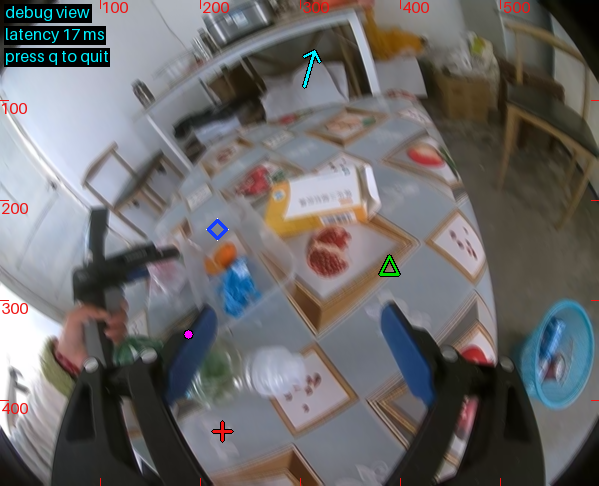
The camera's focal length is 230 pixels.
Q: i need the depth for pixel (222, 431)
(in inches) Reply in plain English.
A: Looks like 6.6 in.
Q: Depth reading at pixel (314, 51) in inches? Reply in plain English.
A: About 47.8 in from the camera.
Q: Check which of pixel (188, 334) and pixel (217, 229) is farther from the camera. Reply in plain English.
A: It would be pixel (217, 229).
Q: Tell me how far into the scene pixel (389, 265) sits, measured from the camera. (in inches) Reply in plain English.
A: About 8.2 in.
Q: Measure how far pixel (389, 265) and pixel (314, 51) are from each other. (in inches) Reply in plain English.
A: It's about 68.5 in.
